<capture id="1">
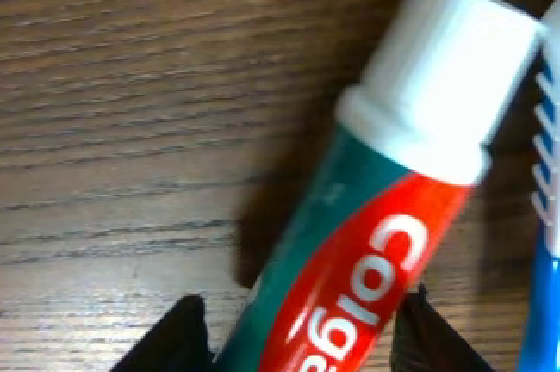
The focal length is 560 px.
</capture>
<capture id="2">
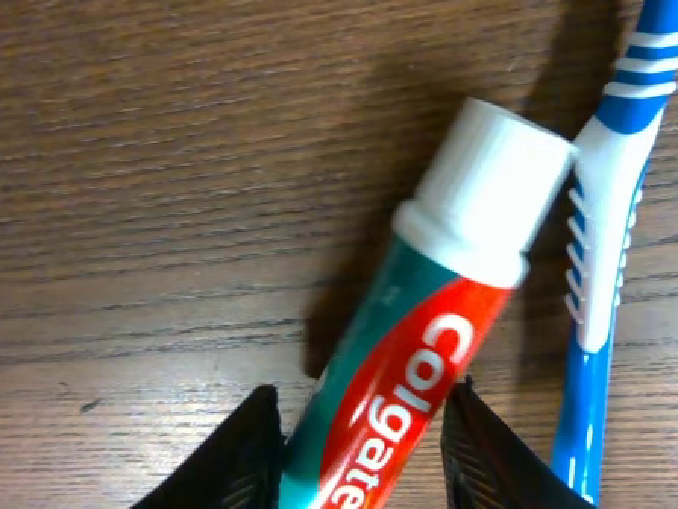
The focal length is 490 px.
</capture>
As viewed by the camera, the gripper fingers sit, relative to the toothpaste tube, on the left.
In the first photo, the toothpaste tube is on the right.
